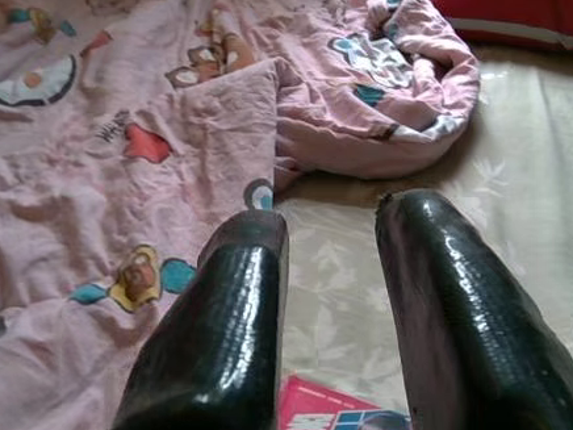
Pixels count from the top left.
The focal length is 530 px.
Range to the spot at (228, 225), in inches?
Approx. 3.5 in.
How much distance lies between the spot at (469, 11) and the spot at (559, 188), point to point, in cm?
Approx. 47.5 cm.
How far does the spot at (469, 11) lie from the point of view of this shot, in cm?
Approx. 96.5 cm.
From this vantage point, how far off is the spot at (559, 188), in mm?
Approx. 644 mm.
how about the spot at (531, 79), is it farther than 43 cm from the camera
Yep.
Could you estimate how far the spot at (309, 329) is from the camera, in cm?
Approx. 48.1 cm.
